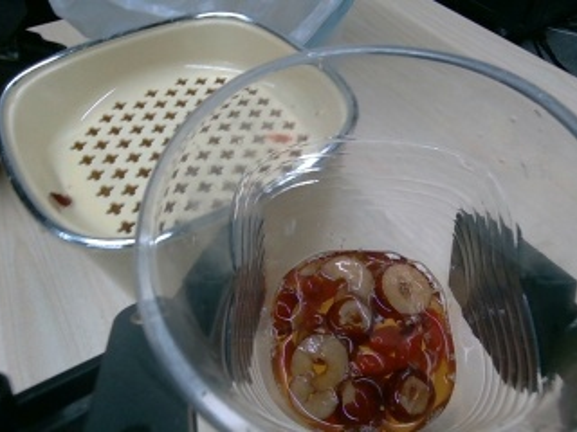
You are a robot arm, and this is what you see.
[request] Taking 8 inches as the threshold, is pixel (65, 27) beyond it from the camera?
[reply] yep
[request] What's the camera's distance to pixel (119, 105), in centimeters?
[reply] 22.6 centimeters
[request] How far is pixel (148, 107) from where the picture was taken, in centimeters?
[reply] 22.2 centimeters
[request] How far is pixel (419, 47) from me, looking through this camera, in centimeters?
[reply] 44.1 centimeters
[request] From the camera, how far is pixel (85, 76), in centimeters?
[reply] 21.5 centimeters
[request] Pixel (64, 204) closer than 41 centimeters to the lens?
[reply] yep
